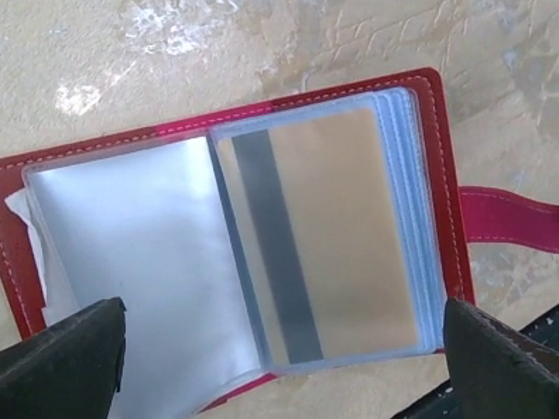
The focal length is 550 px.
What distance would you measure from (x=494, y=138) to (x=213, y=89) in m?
0.128

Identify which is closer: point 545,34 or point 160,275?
point 160,275

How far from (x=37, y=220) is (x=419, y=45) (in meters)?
0.158

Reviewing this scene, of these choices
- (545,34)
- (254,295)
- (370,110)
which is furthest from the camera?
(545,34)

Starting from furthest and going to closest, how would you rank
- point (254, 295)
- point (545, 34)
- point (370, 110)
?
1. point (545, 34)
2. point (254, 295)
3. point (370, 110)

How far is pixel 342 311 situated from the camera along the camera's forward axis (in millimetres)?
192

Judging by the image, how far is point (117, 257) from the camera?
179mm

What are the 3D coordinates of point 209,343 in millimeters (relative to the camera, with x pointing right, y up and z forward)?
(-24, -47, 194)

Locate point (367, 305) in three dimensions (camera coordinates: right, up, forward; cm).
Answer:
(3.1, -3.3, 18.9)

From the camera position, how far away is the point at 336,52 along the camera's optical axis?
0.212 meters

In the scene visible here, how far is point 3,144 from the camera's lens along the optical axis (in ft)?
0.578

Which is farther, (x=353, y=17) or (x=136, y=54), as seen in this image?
(x=353, y=17)

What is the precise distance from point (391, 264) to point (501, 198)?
0.042 metres

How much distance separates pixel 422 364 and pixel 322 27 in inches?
5.85

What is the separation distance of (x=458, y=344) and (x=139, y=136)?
123mm

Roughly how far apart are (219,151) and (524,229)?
0.102 metres

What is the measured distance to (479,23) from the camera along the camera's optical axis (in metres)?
0.233

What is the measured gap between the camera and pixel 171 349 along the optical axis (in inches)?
7.39

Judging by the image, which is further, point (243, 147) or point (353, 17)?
point (353, 17)

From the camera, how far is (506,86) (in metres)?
0.241

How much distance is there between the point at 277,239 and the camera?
190mm

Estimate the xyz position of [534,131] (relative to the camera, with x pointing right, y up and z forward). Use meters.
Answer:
(0.118, 0.036, 0.249)

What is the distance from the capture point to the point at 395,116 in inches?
6.92
